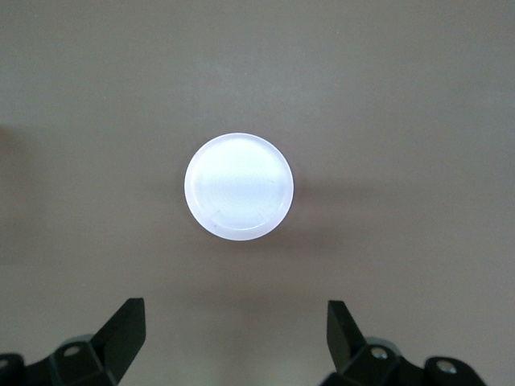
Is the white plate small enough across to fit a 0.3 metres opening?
yep
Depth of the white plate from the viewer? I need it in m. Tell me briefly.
Roughly 0.544 metres from the viewpoint.
